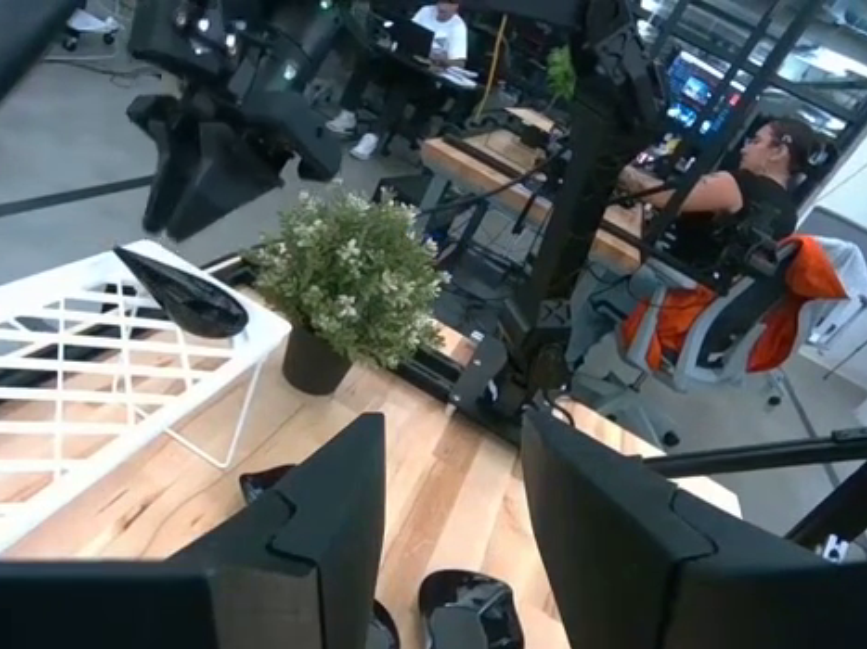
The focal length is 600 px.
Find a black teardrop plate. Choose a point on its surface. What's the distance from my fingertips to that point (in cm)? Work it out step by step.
Where the fingertips would meet: pixel (458, 445), depth: about 11.0 cm
Black teardrop plate: pixel (203, 308), depth: about 41.3 cm
Forward = object depth - fingertip depth = 41.3 - 11.0 = 30.3 cm
Right of the fingertips: about -14.7 cm
Down from the fingertips: about -4.0 cm
Total distance = sqrt(forward^2 + right^2 + down^2) = sqrt(30.3^2 + (-14.7)^2 + (-4.0)^2) = 33.9 cm
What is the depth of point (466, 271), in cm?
276.0
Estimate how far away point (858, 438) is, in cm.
59.0
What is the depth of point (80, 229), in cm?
233.0
